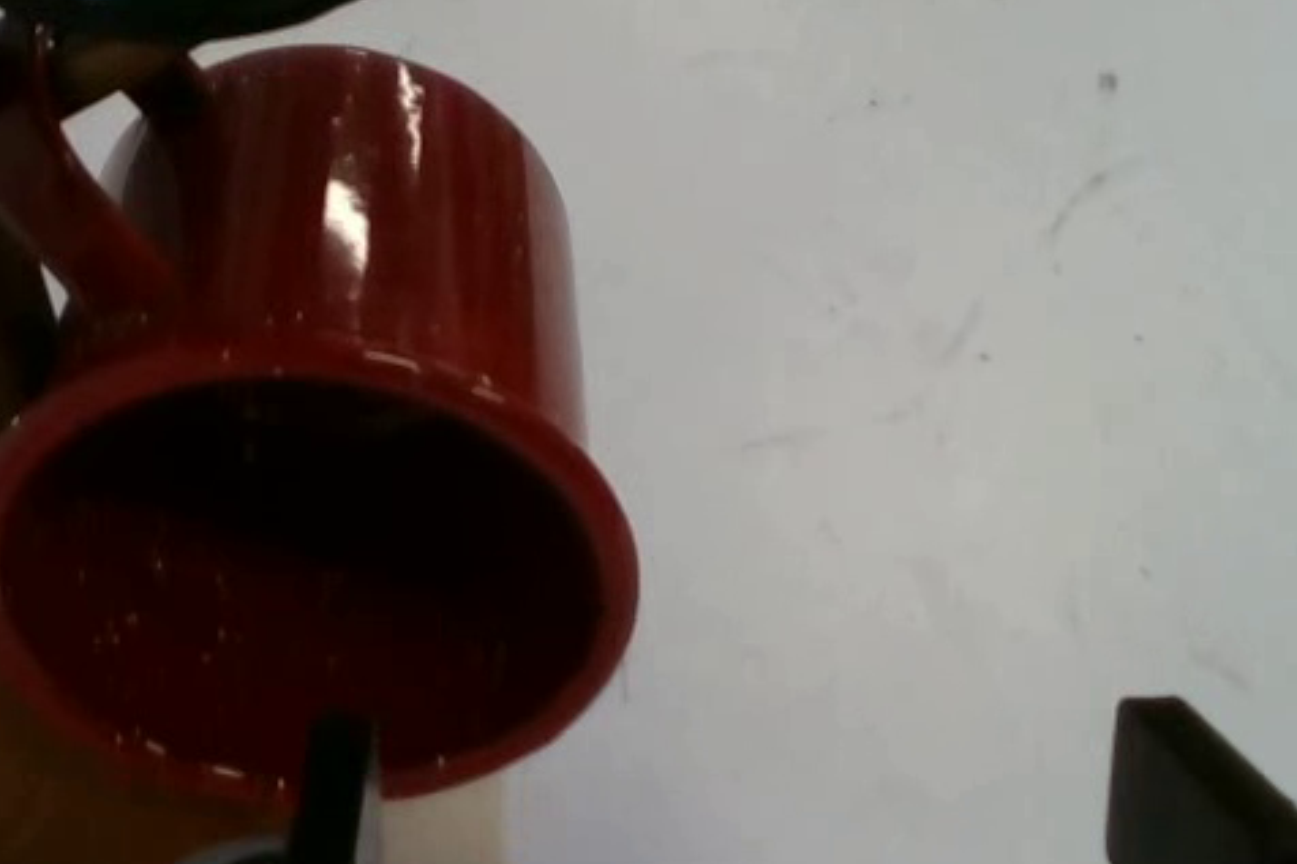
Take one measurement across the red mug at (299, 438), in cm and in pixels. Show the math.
Actual size ≈ 12.2 cm
Opposite edges: (291, 786), (309, 48)
Apparent size = sqrt((309 - 291)^2 + (786 - 48)^2) = 738 px
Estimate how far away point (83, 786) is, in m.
0.31
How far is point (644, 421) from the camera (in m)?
0.38
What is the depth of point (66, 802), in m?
0.31
